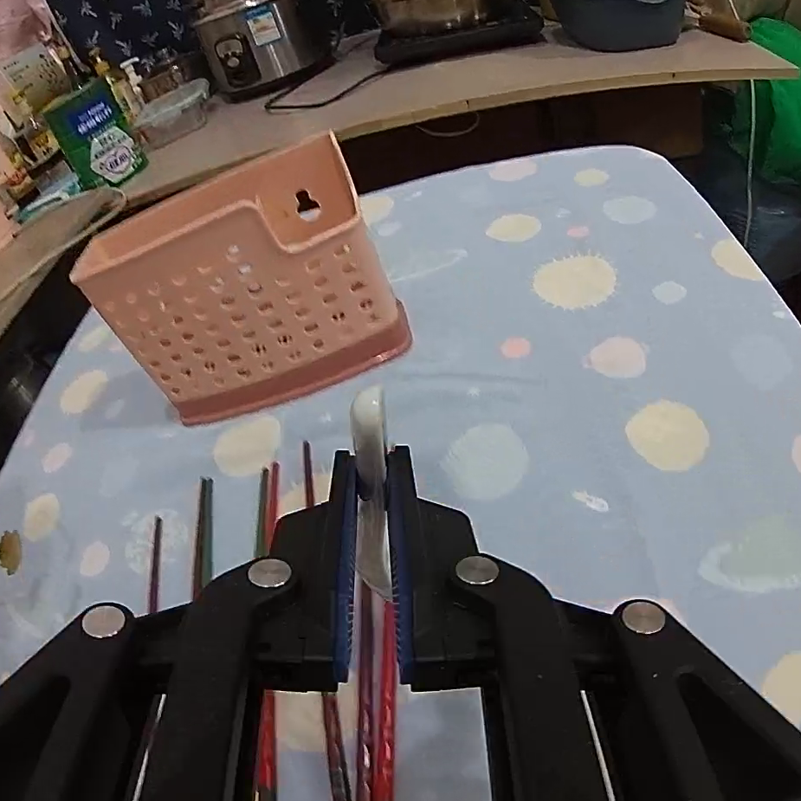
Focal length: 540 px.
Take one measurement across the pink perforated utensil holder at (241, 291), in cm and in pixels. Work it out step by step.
Real size ~ 16.1 cm
Opposite edges: (195, 186), (281, 403)
Size in pixels = sqrt((281 - 195)**2 + (403 - 186)**2) = 233 px
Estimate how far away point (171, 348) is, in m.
0.342
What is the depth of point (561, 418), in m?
0.291
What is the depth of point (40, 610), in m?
0.293
